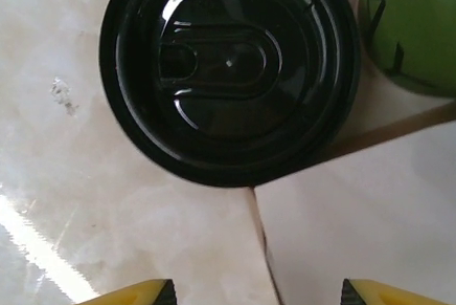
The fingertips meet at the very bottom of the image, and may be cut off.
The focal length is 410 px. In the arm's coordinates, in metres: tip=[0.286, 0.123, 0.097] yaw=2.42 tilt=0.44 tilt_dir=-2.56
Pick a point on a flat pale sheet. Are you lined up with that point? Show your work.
Flat pale sheet: pixel (447, 235)
Where the gripper would land: (232, 220)
Gap right in the picture ~ 0.103 m
Gap up in the picture ~ -0.011 m
Picture right, in the arm's axes = (cos(yaw), sin(yaw)) = (cos(2.42), sin(2.42)) = (-0.751, 0.661)
Picture up, in the arm's axes = (-sin(yaw), cos(yaw)) = (-0.661, -0.751)
Move = gap right * picture right + gap up * picture up = 0.103 * (-0.751, 0.661) + (-0.011) * (-0.661, -0.751) = (-0.070, 0.076) m
Target = tip + move = (0.286, 0.123) + (-0.070, 0.076) = (0.216, 0.199) m
Length of the move = sqrt((-0.070)**2 + 0.076**2) = 0.103 m
Lined up (within 0.02 m)? 0.103 >= 0.02, so no
